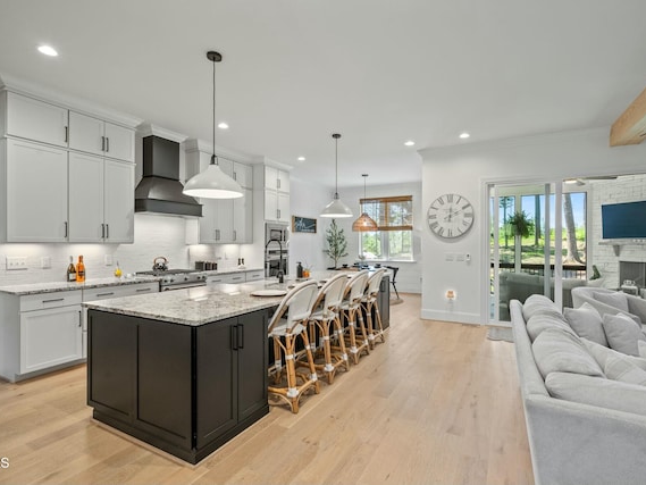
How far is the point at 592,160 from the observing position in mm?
4488

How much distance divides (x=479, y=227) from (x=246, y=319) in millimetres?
4121

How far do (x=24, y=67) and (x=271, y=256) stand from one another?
4.00 meters

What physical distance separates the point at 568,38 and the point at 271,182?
4728 millimetres

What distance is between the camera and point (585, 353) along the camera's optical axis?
1658 mm

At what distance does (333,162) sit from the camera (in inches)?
257

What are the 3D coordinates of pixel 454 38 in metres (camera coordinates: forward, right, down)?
(2.52, 0.98, -1.52)

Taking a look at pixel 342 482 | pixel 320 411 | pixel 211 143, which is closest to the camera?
pixel 342 482

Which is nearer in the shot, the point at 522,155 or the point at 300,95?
the point at 300,95

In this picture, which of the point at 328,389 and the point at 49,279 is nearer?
the point at 328,389

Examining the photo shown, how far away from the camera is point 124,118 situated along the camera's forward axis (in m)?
4.11

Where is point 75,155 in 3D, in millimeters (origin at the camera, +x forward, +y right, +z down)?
(3763, -2639, -935)

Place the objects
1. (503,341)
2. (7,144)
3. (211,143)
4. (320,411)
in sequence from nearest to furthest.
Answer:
(320,411), (7,144), (503,341), (211,143)

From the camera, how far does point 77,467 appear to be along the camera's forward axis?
78.6 inches

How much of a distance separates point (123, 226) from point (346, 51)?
328 centimetres

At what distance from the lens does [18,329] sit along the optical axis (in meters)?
3.20

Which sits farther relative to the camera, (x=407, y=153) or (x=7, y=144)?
(x=407, y=153)

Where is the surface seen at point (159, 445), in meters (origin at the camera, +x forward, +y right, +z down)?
(2.15, -1.00, 1.25)

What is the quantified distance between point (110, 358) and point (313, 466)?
1.53 m

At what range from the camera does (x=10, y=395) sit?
2.97 meters

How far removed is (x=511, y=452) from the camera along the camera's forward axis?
206 cm

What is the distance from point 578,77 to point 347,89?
6.98ft

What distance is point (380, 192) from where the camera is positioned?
8896 millimetres
